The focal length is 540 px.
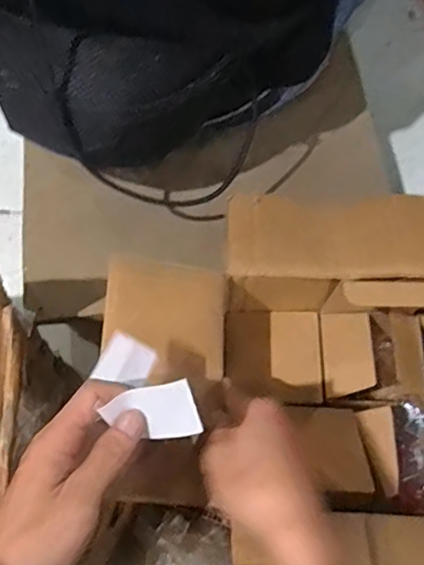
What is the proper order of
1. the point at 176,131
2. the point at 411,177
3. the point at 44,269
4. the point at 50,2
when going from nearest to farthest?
the point at 50,2 → the point at 176,131 → the point at 44,269 → the point at 411,177

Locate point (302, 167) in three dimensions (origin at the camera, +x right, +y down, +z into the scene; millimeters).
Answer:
(99, -126, 614)

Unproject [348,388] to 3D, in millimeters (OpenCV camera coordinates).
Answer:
(129, 101, 506)

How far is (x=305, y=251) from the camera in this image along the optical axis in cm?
49.6

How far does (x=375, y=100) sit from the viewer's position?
2.450ft

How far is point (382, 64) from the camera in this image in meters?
0.77

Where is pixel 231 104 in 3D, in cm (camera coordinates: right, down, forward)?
(1.8, -16.8, 52.9)

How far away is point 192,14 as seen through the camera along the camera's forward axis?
44.6 cm

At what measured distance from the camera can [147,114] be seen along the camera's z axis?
1.526 feet

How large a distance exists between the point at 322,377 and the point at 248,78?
0.935 feet

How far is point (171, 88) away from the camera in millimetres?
461

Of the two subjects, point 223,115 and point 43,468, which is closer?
point 43,468

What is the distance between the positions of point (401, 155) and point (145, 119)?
1.294 ft

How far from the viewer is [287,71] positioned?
523 millimetres

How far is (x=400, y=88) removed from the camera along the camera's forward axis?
2.481 feet

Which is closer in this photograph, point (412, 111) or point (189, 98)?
point (189, 98)

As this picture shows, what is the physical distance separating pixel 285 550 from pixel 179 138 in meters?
0.38

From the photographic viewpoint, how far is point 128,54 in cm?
44.8

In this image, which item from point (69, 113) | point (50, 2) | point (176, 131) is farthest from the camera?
point (176, 131)

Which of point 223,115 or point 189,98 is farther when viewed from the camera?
point 223,115

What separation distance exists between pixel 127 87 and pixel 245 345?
0.26 m

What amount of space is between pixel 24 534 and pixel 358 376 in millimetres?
344
